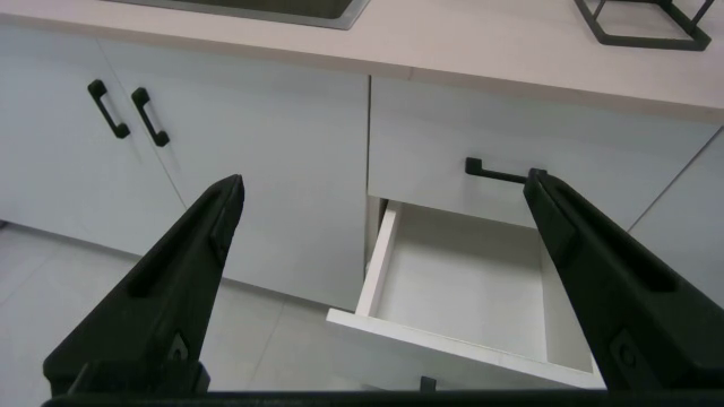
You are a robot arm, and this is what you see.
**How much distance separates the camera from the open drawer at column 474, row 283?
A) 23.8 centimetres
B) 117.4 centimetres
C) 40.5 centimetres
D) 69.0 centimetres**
D

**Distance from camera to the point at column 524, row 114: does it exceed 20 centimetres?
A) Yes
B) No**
A

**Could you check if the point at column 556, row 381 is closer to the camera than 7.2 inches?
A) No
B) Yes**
A

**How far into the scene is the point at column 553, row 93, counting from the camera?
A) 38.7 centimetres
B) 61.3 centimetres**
A

